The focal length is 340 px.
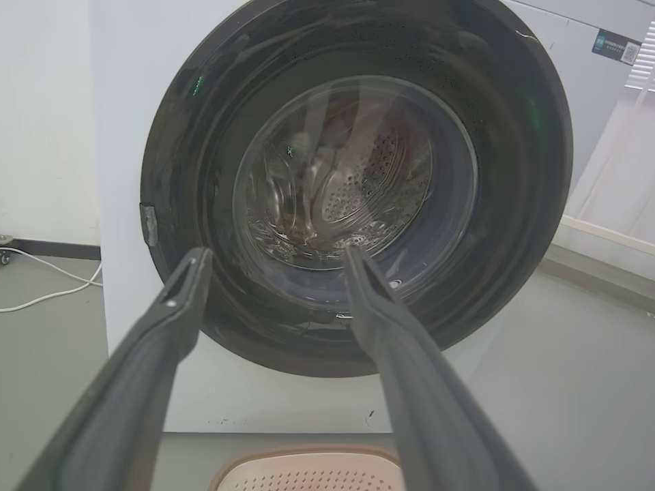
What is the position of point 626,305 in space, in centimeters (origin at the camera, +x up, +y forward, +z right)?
(-24.4, 146.7, 120.5)

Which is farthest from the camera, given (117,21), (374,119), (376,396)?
(376,396)

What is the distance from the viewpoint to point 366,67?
35.0cm

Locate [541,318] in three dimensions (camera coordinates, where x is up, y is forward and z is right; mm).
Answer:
(-256, 1260, 744)

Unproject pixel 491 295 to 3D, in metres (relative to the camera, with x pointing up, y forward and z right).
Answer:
(-0.069, 0.496, 0.226)

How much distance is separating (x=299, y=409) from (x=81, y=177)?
0.885 meters

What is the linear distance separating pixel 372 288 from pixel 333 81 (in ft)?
1.086

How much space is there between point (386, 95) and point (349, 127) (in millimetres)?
59

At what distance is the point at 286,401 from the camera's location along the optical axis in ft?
1.967

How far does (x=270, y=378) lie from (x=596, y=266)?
1.636 m

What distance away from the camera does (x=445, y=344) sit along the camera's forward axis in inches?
20.64

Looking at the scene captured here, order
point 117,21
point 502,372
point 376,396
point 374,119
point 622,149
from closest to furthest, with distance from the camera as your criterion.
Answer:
1. point 117,21
2. point 374,119
3. point 376,396
4. point 502,372
5. point 622,149

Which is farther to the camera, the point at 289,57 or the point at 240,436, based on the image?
the point at 240,436

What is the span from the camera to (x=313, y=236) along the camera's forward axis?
1.652 ft

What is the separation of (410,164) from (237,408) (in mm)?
496

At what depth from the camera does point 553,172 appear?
422 millimetres

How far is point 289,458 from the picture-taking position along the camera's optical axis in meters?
0.488

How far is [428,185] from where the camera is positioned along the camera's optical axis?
1.579 feet

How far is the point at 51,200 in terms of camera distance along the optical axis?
91.1cm

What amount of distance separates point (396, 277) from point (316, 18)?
0.357 m

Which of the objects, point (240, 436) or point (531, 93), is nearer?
point (531, 93)

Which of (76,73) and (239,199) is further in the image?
(76,73)

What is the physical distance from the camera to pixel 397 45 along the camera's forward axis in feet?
1.109
